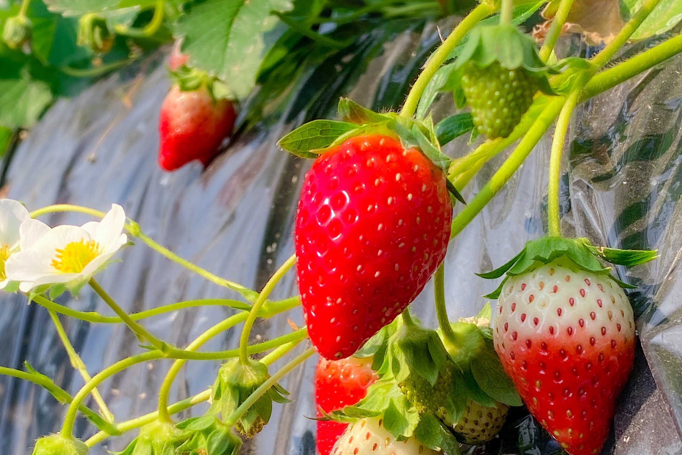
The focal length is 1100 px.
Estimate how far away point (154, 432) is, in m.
0.27
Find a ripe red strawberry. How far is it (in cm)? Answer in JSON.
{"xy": [367, 238], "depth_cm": 22.3}
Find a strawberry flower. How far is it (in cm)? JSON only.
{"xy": [66, 251], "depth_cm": 24.6}
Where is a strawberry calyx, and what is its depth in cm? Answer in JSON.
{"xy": [569, 252], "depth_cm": 24.0}
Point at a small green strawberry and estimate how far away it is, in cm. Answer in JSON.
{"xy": [498, 77], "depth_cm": 22.2}
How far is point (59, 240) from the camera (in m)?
0.25
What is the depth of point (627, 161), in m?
0.28
